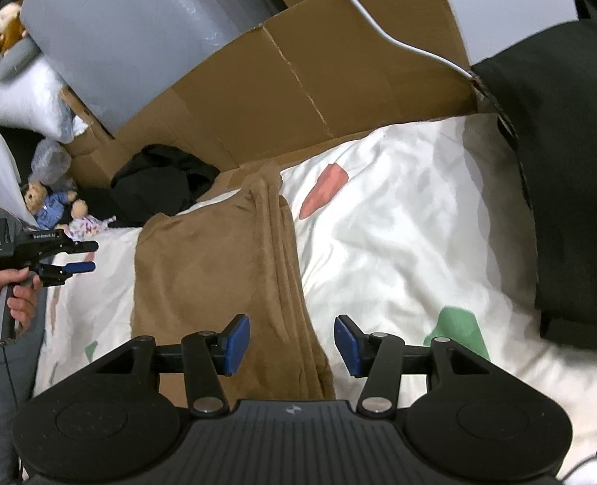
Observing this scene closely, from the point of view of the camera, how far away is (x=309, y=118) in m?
0.421

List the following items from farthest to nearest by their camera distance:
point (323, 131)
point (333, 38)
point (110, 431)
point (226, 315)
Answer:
point (323, 131) → point (333, 38) → point (226, 315) → point (110, 431)

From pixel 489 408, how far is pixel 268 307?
0.193 metres

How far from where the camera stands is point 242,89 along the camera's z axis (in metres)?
0.403

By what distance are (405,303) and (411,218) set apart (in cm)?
8.5

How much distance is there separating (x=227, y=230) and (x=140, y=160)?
367 mm

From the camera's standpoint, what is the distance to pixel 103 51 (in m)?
0.409

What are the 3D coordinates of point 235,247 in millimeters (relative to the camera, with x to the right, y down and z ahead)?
(-70, 6, 318)

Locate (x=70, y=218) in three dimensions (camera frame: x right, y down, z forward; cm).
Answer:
(-72.4, -8.7, 69.8)

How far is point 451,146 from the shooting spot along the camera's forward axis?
0.867 ft

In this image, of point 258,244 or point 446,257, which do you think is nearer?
point 446,257

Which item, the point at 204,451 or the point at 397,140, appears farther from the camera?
the point at 397,140

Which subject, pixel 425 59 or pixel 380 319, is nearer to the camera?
pixel 380 319

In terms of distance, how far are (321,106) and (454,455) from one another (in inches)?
17.17

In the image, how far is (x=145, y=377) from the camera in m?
0.060

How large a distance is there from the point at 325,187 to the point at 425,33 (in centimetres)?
23.8

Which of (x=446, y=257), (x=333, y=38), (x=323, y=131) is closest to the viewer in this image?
(x=446, y=257)

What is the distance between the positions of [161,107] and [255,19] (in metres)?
0.275

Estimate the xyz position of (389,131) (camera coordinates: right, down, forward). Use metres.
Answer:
(0.113, -0.139, 0.327)

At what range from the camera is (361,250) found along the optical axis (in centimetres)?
26.1

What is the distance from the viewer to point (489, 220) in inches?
8.10

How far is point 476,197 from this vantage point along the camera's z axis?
0.731 feet

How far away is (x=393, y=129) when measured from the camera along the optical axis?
1.066ft
